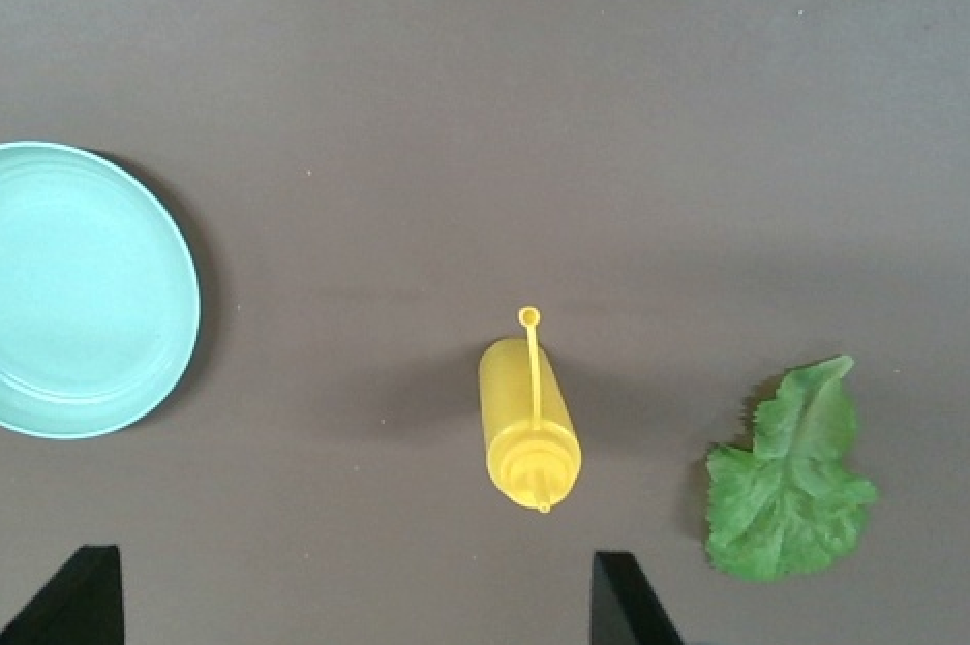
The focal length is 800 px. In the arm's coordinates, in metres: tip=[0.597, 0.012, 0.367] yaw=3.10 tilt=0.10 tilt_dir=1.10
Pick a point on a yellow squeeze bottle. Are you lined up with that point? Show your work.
Yellow squeeze bottle: pixel (532, 455)
Where the gripper would land: (416, 256)
Offset right in the picture ≈ 0.060 m
Offset up in the picture ≈ -0.074 m
Picture right, in the arm's axes = (cos(yaw), sin(yaw)) = (cos(3.10), sin(3.10)) = (-0.999, 0.042)
Picture up, in the arm's axes = (-sin(yaw), cos(yaw)) = (-0.042, -0.999)
Move = offset right × picture right + offset up × picture up = 0.060 × (-0.999, 0.042) + (-0.074) × (-0.042, -0.999) = (-0.057, 0.076) m
New position = tip + move = (0.597, 0.012) + (-0.057, 0.076) = (0.540, 0.088) m
Length of the move = √((-0.057)² + 0.076²) = 0.095 m
Lined up (within 0.02 m)? 0.095 ≥ 0.02, so no
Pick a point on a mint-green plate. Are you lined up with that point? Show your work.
Mint-green plate: pixel (46, 275)
Where the gripper would land: (416, 256)
Offset right in the picture ≈ -0.247 m
Offset up in the picture ≈ -0.011 m
Picture right, in the arm's axes = (cos(yaw), sin(yaw)) = (cos(3.10), sin(3.10)) = (-0.999, 0.042)
Picture up, in the arm's axes = (-sin(yaw), cos(yaw)) = (-0.042, -0.999)
Move = offset right × picture right + offset up × picture up = -0.247 × (-0.999, 0.042) + (-0.011) × (-0.042, -0.999) = (0.247, 0.001) m
New position = tip + move = (0.597, 0.012) + (0.247, 0.001) = (0.844, 0.013) m
Length of the move = √(0.247² + 0.001²) = 0.247 m
Lined up (within 0.02 m)? 0.247 ≥ 0.02, so no
